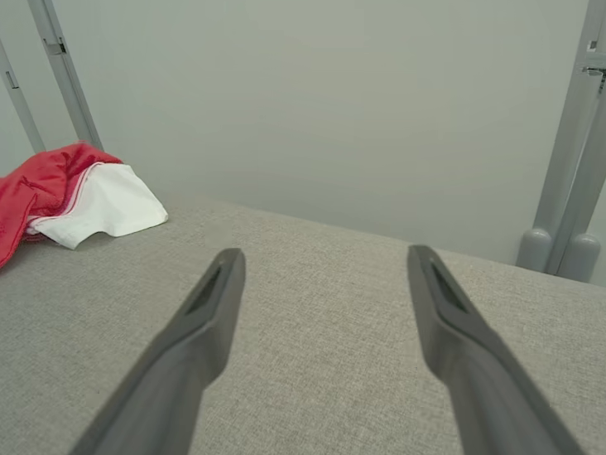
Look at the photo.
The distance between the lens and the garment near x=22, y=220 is 37.7cm.
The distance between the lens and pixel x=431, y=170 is 59.6cm.
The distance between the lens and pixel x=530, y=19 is 45.3cm.
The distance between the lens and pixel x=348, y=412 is 21.8cm.
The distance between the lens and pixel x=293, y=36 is 60.0cm.
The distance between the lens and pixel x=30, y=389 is 25.3cm.
